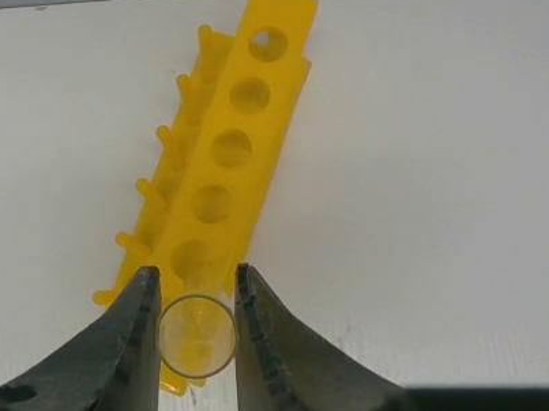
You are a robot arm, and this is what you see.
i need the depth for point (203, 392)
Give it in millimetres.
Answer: About 379 millimetres.
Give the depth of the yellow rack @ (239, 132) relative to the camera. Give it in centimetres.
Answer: About 31.9 centimetres.
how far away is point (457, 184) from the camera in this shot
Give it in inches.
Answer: About 16.2 inches.
